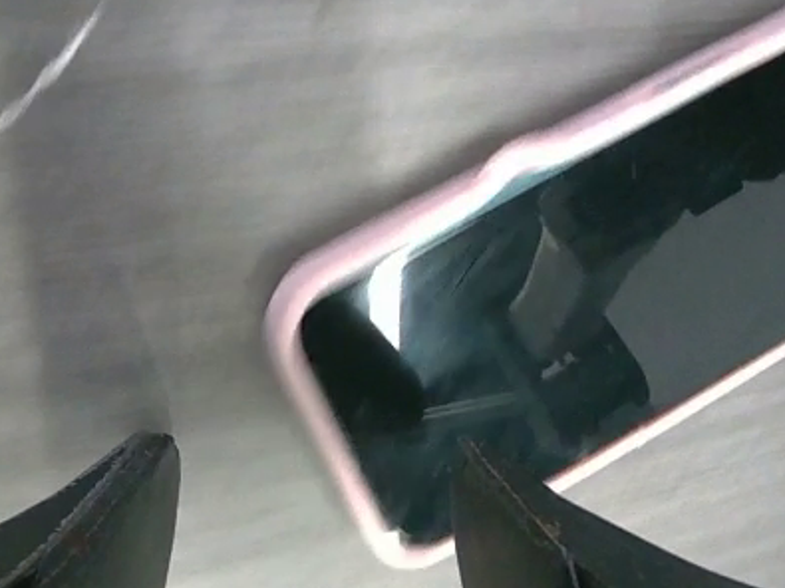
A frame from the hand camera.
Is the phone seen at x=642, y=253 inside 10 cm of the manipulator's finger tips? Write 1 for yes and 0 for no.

1

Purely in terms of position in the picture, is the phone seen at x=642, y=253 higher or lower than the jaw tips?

higher

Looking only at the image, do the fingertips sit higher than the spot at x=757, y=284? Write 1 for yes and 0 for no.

0

